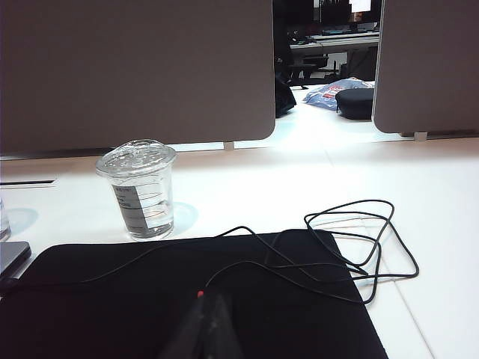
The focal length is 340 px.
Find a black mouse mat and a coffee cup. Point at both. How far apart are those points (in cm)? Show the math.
Black mouse mat: at (149, 299), depth ≈ 34.1 cm
Coffee cup: at (139, 191), depth ≈ 40.5 cm
Gap across the image ≈ 10.9 cm
Depth gap = 40.5 - 34.1 = 6.4 cm
Distance = √(gap across the image² + depth gap²) = √(10.9² + 6.4²) = 12.6 cm
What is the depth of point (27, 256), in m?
0.418
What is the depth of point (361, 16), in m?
4.522
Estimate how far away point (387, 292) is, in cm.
33.7
